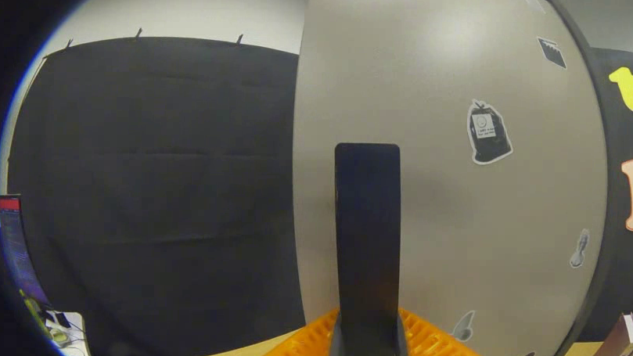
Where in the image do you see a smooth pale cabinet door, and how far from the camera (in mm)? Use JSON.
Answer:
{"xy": [445, 206], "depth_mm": 138}

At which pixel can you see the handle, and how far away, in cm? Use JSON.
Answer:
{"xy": [367, 253], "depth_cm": 11.6}

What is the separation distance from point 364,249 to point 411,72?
0.128m

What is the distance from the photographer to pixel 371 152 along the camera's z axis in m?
0.118

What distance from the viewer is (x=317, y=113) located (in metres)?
0.149

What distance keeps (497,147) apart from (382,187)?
3.60 inches

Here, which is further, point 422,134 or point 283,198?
point 283,198

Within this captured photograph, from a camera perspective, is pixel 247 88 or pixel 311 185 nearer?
pixel 311 185

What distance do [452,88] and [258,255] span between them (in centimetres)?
112.8

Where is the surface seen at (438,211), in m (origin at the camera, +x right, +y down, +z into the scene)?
(0.072, 0.022, 0.138)

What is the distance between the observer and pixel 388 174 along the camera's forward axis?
11.7 cm

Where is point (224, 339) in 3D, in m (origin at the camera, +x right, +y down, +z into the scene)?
(-0.482, 0.817, 0.907)

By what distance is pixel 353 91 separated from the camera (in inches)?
5.85

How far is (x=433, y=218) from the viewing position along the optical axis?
0.139 metres

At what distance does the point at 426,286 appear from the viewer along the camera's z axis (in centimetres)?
13.5

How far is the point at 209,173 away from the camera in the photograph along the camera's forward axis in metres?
1.053

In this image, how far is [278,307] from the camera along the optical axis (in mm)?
1095

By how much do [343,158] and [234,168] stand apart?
1.068 m

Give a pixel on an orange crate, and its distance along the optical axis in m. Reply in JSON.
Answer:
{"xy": [437, 347], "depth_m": 0.079}
